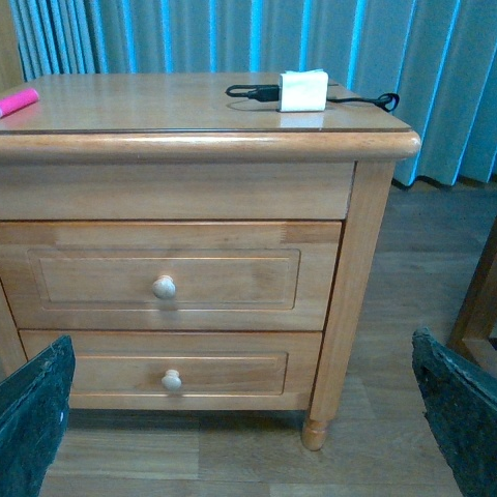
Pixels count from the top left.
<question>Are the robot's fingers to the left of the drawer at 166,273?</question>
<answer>No.</answer>
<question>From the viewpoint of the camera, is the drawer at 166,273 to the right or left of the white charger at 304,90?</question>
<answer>Left.</answer>
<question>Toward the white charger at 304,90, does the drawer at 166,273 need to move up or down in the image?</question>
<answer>Up.</answer>
